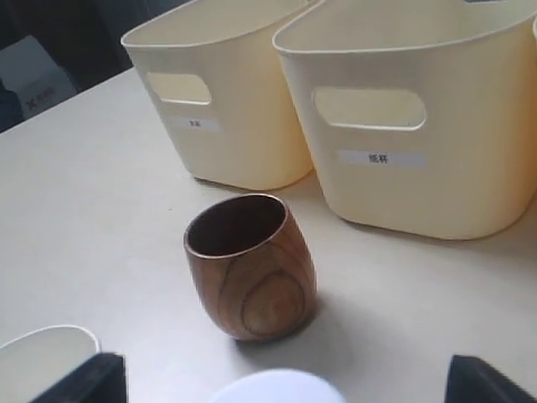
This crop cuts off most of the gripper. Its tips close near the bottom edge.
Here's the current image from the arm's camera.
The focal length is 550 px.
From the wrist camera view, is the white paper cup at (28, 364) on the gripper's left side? Yep.
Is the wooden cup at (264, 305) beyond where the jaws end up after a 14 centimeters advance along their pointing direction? Yep.
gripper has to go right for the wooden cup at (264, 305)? Nope.
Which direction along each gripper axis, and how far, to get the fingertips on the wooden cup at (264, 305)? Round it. Left by 1 centimeter, down by 7 centimeters and forward by 19 centimeters.
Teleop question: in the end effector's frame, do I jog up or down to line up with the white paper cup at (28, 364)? Down.
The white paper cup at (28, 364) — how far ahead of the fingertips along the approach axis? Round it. Around 14 centimeters.
